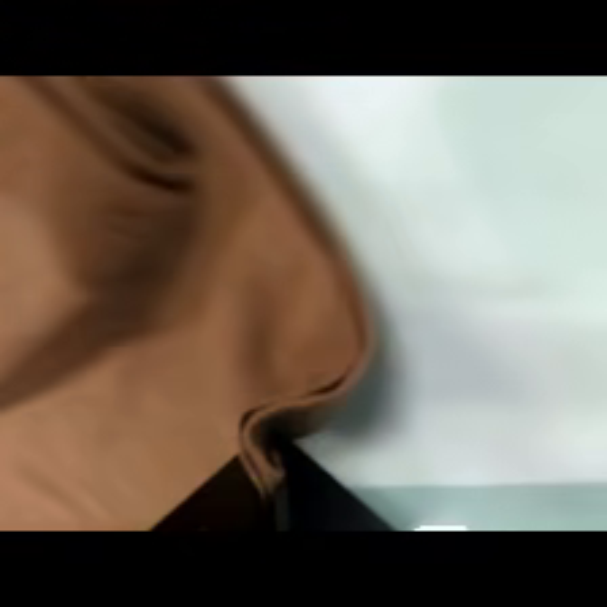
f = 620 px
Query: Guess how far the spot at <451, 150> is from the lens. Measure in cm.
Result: 12.6 centimeters
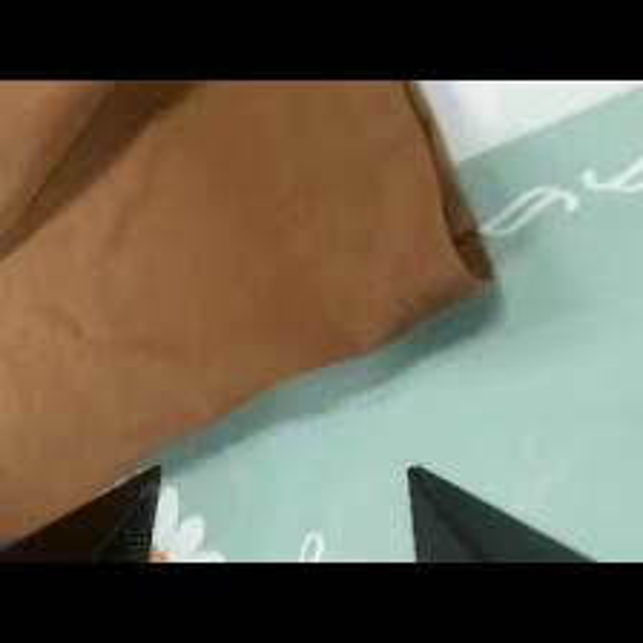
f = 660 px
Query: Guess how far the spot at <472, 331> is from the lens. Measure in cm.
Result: 20.8 centimeters
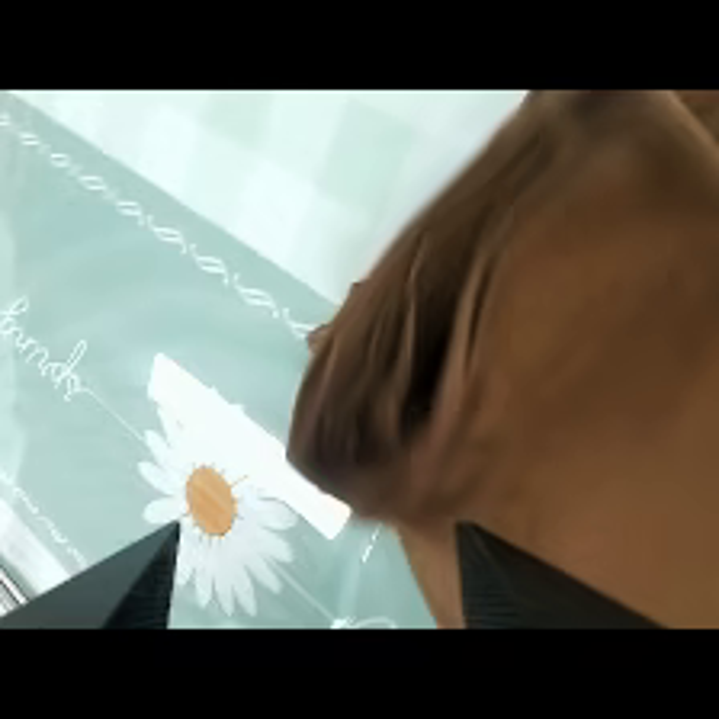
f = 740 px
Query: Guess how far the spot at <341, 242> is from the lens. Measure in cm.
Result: 33.0 centimeters
